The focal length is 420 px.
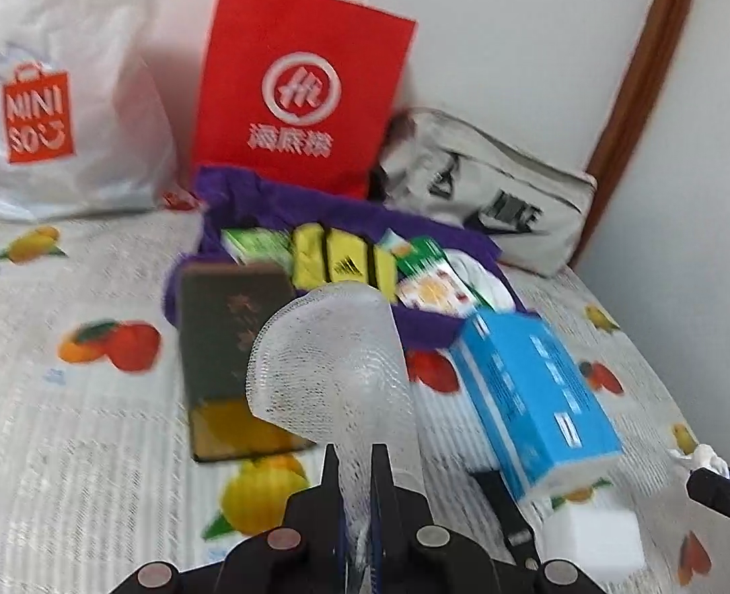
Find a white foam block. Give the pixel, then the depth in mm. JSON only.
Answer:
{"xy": [593, 537], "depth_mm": 207}

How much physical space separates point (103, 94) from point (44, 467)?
1.019 feet

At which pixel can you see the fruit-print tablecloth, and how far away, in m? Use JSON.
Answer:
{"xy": [24, 463], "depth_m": 0.169}

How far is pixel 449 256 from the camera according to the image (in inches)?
17.91

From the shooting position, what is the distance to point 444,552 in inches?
2.70

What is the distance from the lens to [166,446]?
218 millimetres

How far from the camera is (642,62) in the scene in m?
0.576

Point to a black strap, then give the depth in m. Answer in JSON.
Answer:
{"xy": [508, 510], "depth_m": 0.248}

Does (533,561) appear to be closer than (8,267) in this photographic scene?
Yes

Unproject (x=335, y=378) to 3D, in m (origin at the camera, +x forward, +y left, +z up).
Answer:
(0.145, 0.011, -0.029)

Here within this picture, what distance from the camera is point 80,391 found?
0.224 m

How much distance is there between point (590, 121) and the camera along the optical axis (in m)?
0.680

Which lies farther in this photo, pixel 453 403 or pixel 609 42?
pixel 609 42

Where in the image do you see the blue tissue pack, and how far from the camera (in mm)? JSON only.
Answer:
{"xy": [535, 403], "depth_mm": 267}

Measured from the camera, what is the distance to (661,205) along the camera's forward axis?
616 mm

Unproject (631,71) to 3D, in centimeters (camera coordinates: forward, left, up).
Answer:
(60.6, -52.3, 46.7)

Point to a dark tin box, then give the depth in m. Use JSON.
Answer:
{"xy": [233, 349], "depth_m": 0.217}

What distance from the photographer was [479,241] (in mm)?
522

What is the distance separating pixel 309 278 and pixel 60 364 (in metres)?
0.205

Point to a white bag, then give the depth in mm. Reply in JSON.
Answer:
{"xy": [64, 106], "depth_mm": 276}

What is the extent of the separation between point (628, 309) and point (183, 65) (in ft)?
2.776

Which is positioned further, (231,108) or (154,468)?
(231,108)

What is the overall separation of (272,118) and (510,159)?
1.048 ft
